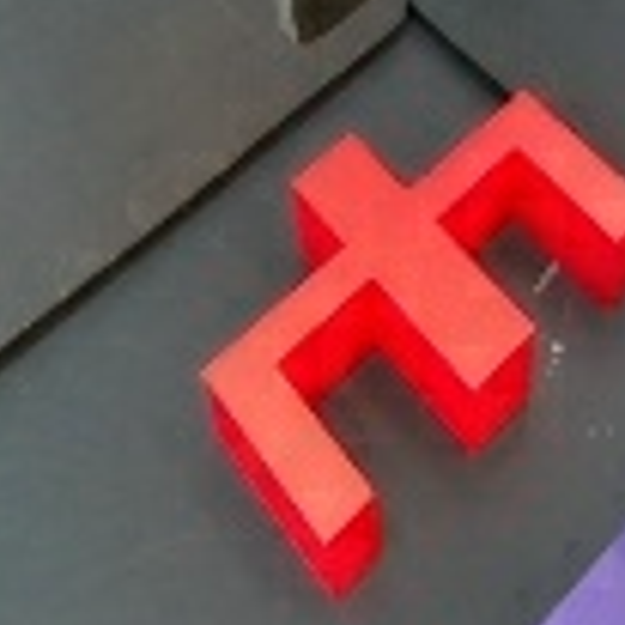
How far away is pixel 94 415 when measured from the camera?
36.2 centimetres

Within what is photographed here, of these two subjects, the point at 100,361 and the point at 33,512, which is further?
the point at 100,361

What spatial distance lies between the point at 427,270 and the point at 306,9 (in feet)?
0.559

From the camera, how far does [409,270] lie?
0.340 m

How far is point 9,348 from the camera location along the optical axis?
381 mm

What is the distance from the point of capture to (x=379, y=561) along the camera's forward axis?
32.0 cm

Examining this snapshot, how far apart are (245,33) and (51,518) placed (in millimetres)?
168

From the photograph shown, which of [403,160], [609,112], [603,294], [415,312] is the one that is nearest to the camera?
[415,312]

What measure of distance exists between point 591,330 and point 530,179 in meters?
0.050

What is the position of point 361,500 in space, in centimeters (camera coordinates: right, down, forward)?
(1.6, 4.4, 29.7)

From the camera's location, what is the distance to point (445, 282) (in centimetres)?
33.5

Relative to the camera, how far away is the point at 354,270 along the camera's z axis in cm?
34.2

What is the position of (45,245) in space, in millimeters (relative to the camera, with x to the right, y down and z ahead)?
(-99, -19, 378)

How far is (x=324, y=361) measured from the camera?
34.6 centimetres

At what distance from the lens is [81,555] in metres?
0.335

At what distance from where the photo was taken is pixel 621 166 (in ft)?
1.228

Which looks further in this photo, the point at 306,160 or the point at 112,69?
the point at 306,160

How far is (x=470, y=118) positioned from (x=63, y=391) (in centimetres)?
18.8

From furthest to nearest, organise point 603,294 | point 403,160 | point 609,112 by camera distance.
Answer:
point 403,160, point 609,112, point 603,294

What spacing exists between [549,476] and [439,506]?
0.040m

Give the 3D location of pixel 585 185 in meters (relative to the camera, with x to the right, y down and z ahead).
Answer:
(0.103, -0.036, 0.350)

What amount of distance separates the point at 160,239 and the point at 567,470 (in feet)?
0.588

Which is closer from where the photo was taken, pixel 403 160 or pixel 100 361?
pixel 100 361
